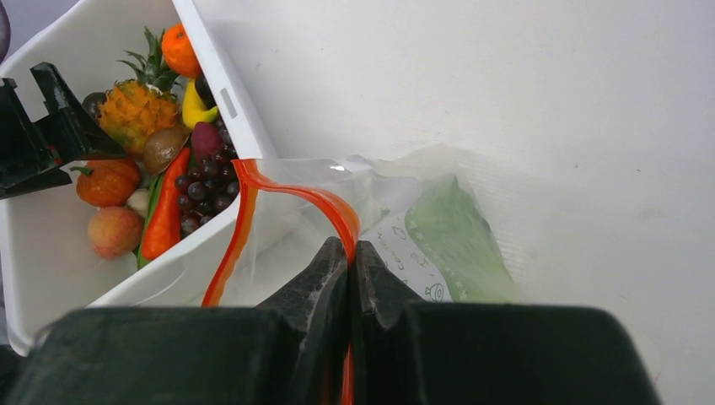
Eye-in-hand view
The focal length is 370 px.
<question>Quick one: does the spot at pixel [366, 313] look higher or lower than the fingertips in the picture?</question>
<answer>lower</answer>
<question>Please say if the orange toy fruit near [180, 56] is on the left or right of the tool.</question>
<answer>left</answer>
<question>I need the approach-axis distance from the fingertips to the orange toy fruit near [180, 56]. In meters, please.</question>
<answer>0.369 m</answer>
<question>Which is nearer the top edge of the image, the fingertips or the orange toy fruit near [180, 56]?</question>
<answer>the orange toy fruit near [180, 56]</answer>
